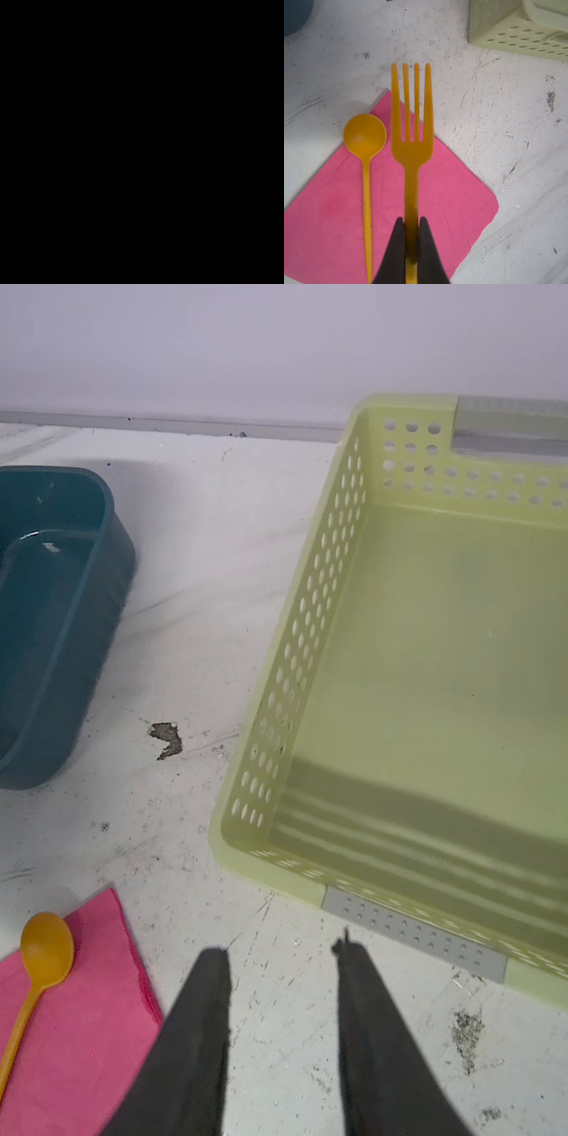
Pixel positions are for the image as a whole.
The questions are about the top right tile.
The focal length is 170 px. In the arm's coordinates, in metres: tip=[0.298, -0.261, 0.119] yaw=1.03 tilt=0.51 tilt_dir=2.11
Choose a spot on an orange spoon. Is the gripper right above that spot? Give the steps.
Orange spoon: at (365, 135)
Spot straight below the gripper: (388, 179)
Gap right in the picture: about -0.024 m
Gap up in the picture: about 0.046 m
Picture right, in the arm's axes = (cos(yaw), sin(yaw)) = (cos(1.03), sin(1.03)) = (0.515, 0.857)
Picture up, in the arm's axes = (-sin(yaw), cos(yaw)) = (-0.857, 0.515)
Move = gap right * picture right + gap up * picture up = -0.024 * (0.515, 0.857) + 0.046 * (-0.857, 0.515) = (-0.052, 0.003) m
Target = tip + move = (0.298, -0.261) + (-0.052, 0.003) = (0.246, -0.258) m
Length of the move = sqrt((-0.052)^2 + 0.003^2) = 0.052 m
Lined up (within 0.02 m)? 0.052 >= 0.02, so no
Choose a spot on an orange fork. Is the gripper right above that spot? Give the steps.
Orange fork: at (411, 150)
Spot straight below the gripper: (388, 179)
Gap right in the picture: about -0.001 m
Gap up in the picture: about 0.042 m
Picture right, in the arm's axes = (cos(yaw), sin(yaw)) = (cos(1.03), sin(1.03)) = (0.515, 0.857)
Picture up, in the arm's axes = (-sin(yaw), cos(yaw)) = (-0.857, 0.515)
Move = gap right * picture right + gap up * picture up = -0.001 * (0.515, 0.857) + 0.042 * (-0.857, 0.515) = (-0.037, 0.021) m
Target = tip + move = (0.298, -0.261) + (-0.037, 0.021) = (0.261, -0.240) m
Length of the move = sqrt((-0.037)^2 + 0.021^2) = 0.043 m
Lined up (within 0.02 m)? 0.043 >= 0.02, so no
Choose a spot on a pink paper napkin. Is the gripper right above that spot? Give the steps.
Pink paper napkin: at (332, 218)
Spot straight below the gripper: (388, 179)
Gap right in the picture: about -0.057 m
Gap up in the picture: about -0.034 m
Picture right, in the arm's axes = (cos(yaw), sin(yaw)) = (cos(1.03), sin(1.03)) = (0.515, 0.857)
Picture up, in the arm's axes = (-sin(yaw), cos(yaw)) = (-0.857, 0.515)
Move = gap right * picture right + gap up * picture up = -0.057 * (0.515, 0.857) + (-0.034) * (-0.857, 0.515) = (0.000, -0.066) m
Target = tip + move = (0.298, -0.261) + (0.000, -0.066) = (0.298, -0.327) m
Length of the move = sqrt(0.000^2 + (-0.066)^2) = 0.066 m
Lined up (within 0.02 m)? 0.066 >= 0.02, so no
